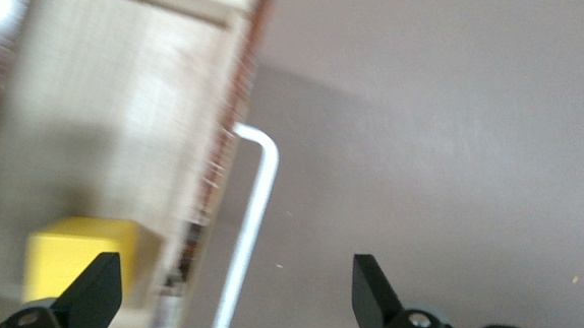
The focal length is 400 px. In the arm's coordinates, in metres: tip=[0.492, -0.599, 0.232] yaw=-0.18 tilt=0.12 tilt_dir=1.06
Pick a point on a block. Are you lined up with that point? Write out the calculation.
Block: at (75, 258)
Spot straight below the gripper: (243, 193)
Error right in the picture ~ -0.098 m
Error up in the picture ~ -0.013 m
Picture right, in the arm's axes = (cos(yaw), sin(yaw)) = (cos(-0.18), sin(-0.18)) = (0.984, -0.179)
Picture up, in the arm's axes = (-sin(yaw), cos(yaw)) = (0.179, 0.984)
Move = error right * picture right + error up * picture up = -0.098 * (0.984, -0.179) + (-0.013) * (0.179, 0.984) = (-0.099, 0.005) m
New position = tip + move = (0.492, -0.599) + (-0.099, 0.005) = (0.393, -0.594) m
Length of the move = sqrt((-0.099)**2 + 0.005**2) = 0.099 m
Lined up (within 0.02 m)? 0.099 >= 0.02, so no
